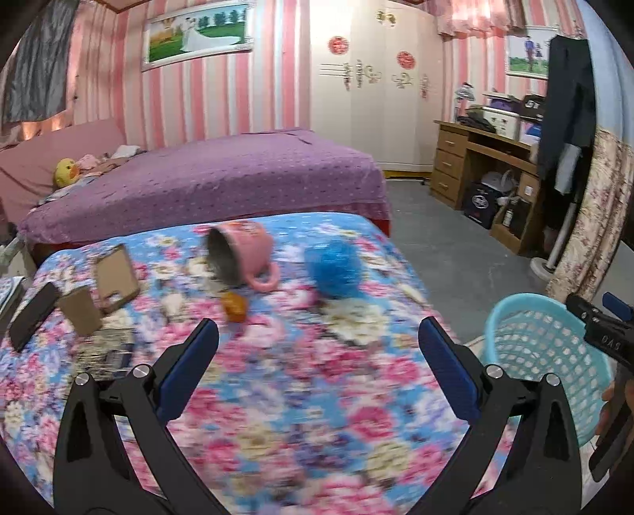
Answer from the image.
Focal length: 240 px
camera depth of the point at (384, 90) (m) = 2.0
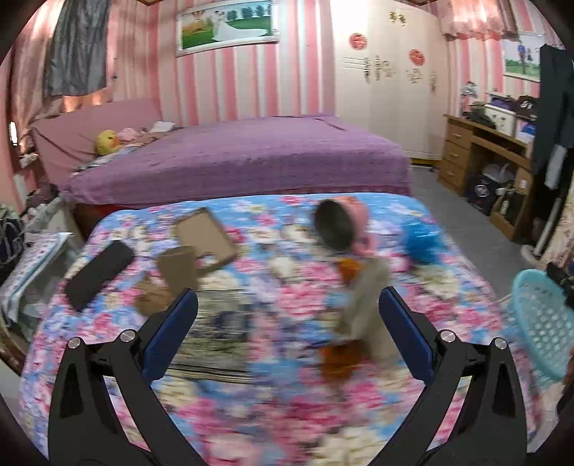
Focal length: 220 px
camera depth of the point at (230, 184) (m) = 0.9
